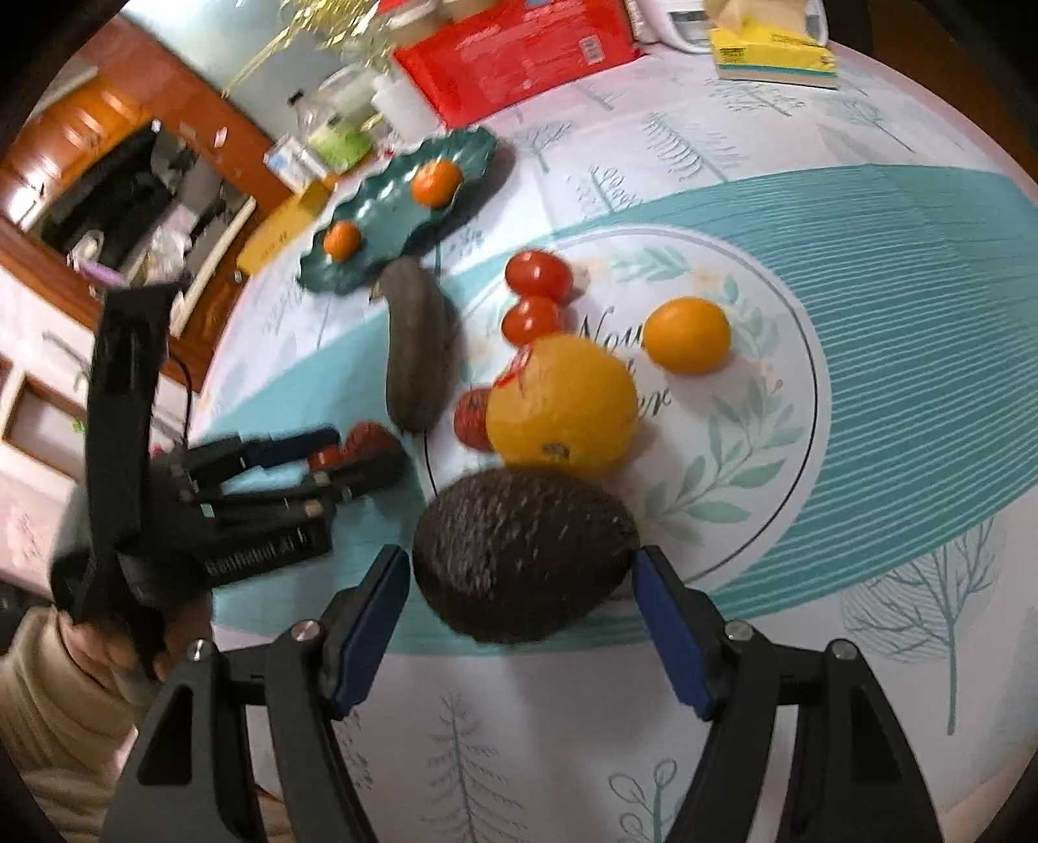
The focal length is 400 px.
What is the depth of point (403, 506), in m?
0.197
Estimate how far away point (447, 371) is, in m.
0.218
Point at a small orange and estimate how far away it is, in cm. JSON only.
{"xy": [438, 179], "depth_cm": 26.9}
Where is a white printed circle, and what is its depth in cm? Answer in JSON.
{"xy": [726, 454], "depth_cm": 13.8}
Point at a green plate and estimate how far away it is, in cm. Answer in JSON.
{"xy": [383, 209], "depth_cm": 35.2}
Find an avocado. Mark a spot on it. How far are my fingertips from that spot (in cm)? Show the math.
Where the fingertips would meet: pixel (523, 555), depth ~ 12.9 cm
Avocado: pixel (517, 551), depth ~ 10.3 cm
Forward = object depth - fingertip depth = 10.3 - 12.9 = -2.6 cm
Right of the fingertips ~ -0.2 cm
Down from the fingertips ~ -0.8 cm
Distance = sqrt(forward**2 + right**2 + down**2) = sqrt((-2.6)**2 + (-0.2)**2 + (-0.8)**2) = 2.7 cm
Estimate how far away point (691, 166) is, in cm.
20.1
